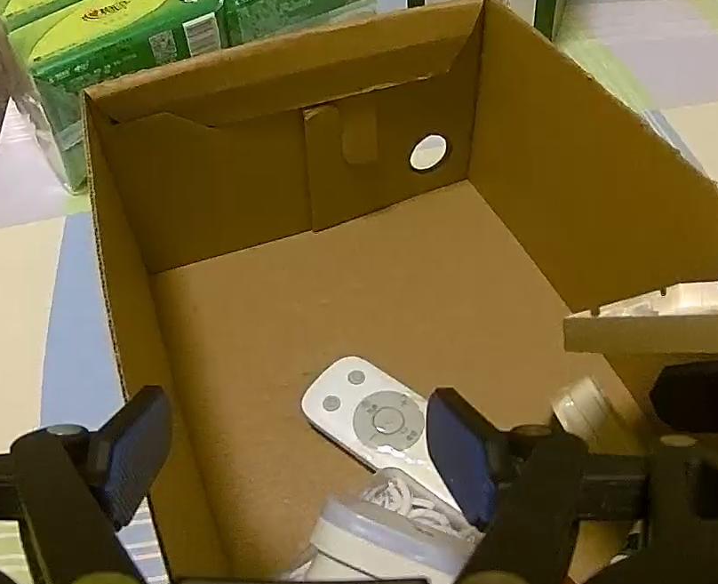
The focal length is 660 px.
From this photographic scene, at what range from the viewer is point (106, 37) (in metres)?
0.362

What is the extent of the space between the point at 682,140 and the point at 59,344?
442mm

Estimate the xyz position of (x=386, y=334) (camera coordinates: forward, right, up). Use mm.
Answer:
(342, 14, -22)

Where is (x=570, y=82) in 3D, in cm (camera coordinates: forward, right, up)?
(28.0, 9.8, 9.3)

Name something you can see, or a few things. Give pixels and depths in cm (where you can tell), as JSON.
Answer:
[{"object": "white remote", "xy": [376, 416], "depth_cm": 29.5}, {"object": "open cardboard box", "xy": [611, 172], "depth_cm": 27.7}, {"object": "white jar", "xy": [362, 549], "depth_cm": 18.3}, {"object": "coiled white cable", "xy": [411, 496]}]

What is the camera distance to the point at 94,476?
3.95 inches

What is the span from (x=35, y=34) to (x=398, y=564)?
0.380m

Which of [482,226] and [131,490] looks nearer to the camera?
[131,490]

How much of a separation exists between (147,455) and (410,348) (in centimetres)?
22.4

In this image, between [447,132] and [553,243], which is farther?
[447,132]

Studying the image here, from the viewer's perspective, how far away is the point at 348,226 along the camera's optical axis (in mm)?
389

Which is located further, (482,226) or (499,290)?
(482,226)

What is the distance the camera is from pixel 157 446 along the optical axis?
5.08 inches

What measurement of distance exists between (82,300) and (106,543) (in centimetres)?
31.9

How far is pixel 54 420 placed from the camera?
31.0cm

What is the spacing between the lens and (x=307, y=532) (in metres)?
0.276

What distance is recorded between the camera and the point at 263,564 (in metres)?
0.266

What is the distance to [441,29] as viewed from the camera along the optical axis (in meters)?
0.314
